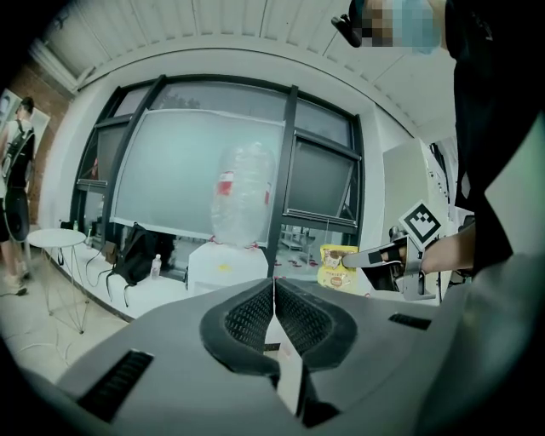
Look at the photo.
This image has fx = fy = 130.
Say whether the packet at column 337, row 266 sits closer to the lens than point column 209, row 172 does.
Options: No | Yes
Yes
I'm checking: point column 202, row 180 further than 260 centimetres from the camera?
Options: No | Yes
No
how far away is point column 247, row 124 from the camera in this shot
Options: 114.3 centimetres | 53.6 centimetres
114.3 centimetres
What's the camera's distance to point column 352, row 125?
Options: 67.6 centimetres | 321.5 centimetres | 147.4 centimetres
147.4 centimetres
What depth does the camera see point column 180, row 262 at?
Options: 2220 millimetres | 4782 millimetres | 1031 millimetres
1031 millimetres
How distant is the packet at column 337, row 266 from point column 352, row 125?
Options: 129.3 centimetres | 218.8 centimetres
218.8 centimetres
